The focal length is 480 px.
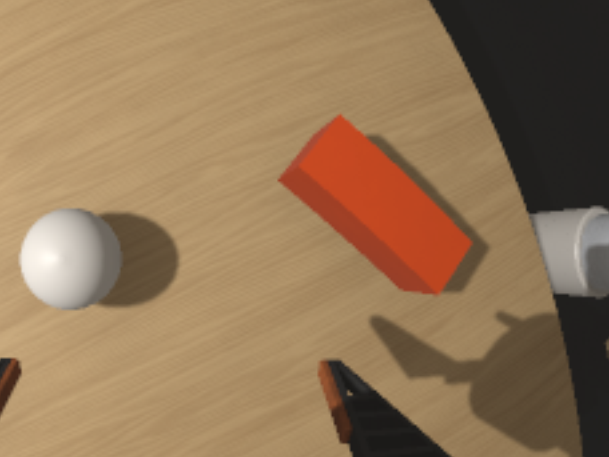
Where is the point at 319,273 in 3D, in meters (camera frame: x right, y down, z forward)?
(0.011, 0.034, 0.366)

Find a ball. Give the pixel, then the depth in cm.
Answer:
(70, 257), 25.3 cm

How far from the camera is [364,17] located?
1.295 ft

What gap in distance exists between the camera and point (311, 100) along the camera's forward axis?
374 mm

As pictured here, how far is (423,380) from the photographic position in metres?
0.389

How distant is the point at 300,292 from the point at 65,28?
274mm

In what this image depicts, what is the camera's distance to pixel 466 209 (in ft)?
1.344

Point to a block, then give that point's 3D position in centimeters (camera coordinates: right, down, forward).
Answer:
(377,207), at (4.9, -1.5, 32.2)

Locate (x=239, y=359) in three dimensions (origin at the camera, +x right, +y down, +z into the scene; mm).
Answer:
(-47, 96, 344)

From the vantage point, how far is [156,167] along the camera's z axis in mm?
335

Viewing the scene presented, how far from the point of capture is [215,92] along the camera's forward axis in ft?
1.154

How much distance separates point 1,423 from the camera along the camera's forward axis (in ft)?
0.942

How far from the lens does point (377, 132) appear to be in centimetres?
38.9
